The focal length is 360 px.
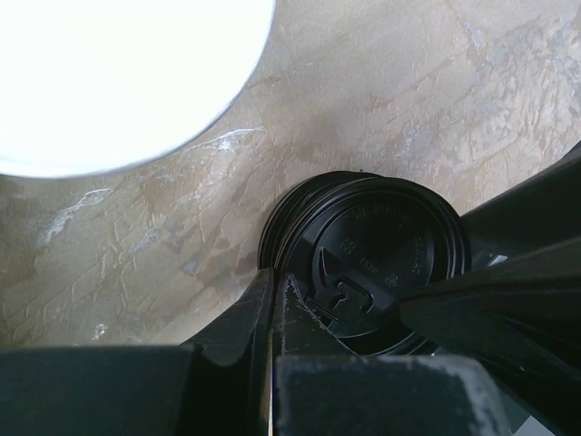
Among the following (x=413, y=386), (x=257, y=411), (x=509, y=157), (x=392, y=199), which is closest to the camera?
(x=413, y=386)

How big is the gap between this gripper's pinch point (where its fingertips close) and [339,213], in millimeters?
38

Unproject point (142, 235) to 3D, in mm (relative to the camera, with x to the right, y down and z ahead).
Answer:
(-79, 8, 180)

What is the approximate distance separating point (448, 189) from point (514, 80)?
0.299 feet

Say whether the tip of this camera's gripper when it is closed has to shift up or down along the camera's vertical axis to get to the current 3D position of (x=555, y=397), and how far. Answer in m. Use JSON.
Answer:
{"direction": "down", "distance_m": 0.023}

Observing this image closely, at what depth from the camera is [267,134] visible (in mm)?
192

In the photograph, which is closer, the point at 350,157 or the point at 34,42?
the point at 34,42

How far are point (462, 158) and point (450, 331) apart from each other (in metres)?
0.164

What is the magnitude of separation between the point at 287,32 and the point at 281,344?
169mm

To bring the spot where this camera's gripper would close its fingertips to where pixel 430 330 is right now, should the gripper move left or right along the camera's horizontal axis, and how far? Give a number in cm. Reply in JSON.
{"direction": "right", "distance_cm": 5.4}

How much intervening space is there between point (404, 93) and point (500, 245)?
0.371ft

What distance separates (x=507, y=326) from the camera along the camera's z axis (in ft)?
0.308

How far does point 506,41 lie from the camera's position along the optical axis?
236mm

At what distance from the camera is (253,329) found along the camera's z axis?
0.281 ft

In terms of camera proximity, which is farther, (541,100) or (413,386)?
(541,100)

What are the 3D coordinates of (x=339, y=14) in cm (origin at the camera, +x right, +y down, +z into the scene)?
(2.4, -11.4, 19.5)

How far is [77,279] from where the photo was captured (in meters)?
0.173

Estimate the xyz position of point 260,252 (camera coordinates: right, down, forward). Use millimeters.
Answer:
(-19, 17, 195)

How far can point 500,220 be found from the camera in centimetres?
14.4

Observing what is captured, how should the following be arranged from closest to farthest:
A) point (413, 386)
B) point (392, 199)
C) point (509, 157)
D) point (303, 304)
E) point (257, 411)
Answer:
point (413, 386) < point (257, 411) < point (303, 304) < point (392, 199) < point (509, 157)

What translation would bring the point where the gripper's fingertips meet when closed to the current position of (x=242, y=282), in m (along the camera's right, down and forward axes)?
(-0.022, 0.011, 0.054)

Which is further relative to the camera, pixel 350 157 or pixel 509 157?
pixel 509 157

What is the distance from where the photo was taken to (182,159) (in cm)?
18.0

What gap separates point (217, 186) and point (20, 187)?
0.290ft

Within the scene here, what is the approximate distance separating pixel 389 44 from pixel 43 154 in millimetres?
197

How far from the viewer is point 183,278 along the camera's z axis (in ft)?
0.624

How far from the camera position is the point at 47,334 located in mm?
172
